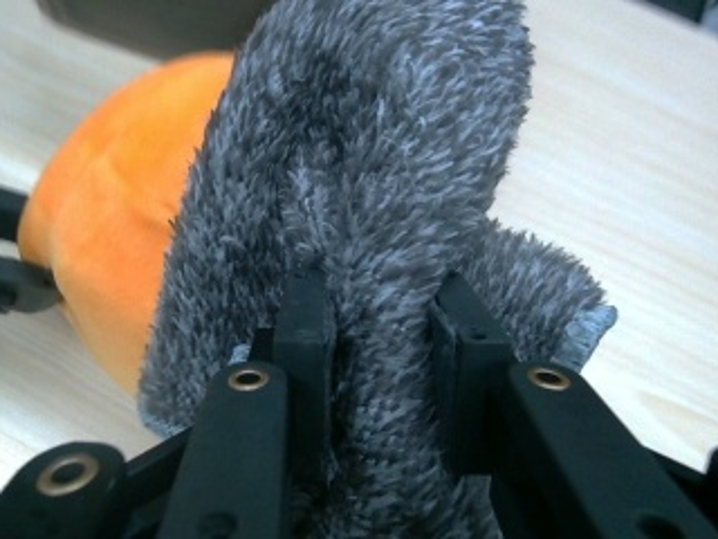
Query: The surface at column 593, row 205 nearer to the lens than the surface at column 250, row 129? True or false?
Result: False.
Query: What's the z-distance of the surface at column 234, row 337 from the camera? In inches, please. Use a full sentence.
Result: The surface at column 234, row 337 is at a depth of 3.7in.
Query: Which one is less deep in the scene, the surface at column 61, row 171 or the surface at column 198, row 187? Use a full sentence.
Result: Between the surface at column 61, row 171 and the surface at column 198, row 187, the one more in the foreground is the surface at column 198, row 187.
